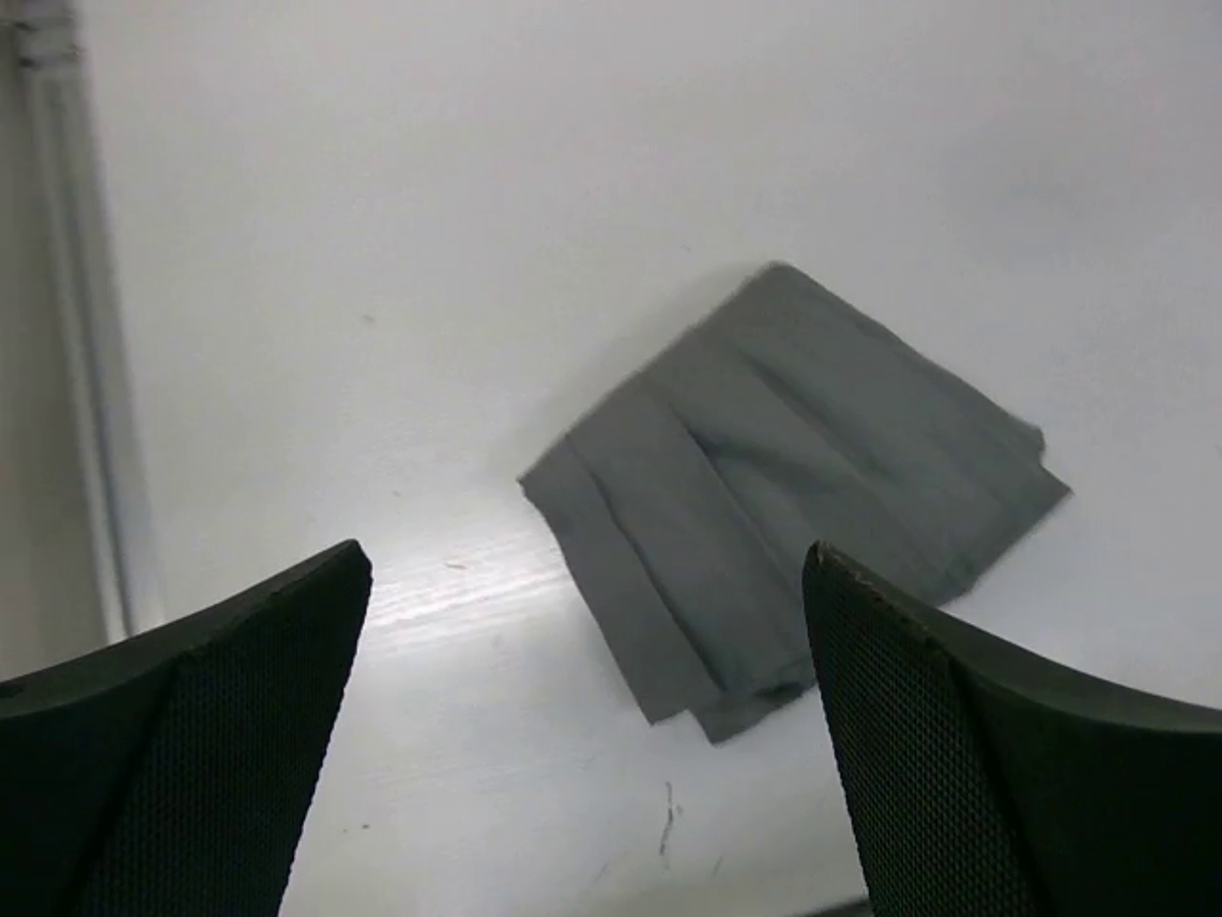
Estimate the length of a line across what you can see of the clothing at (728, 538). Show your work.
Physical size ≈ 26.1 cm
Edge pixels: (606, 638), (940, 368)
Size in pixels = √((940 − 606)² + (638 − 368)²) = 429 px
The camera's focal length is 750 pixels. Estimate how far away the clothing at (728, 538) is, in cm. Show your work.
Depth = focal length × physical size ÷ size in pixels = 750 × 26.1 ÷ 429 = 45.6 cm
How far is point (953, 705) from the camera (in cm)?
8.2
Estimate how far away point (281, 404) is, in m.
0.469
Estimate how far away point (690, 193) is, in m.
0.501
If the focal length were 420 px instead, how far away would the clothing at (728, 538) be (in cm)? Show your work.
Depth = focal length × physical size ÷ size in pixels = 420 × 26.1 ÷ 429 = 25.6 cm
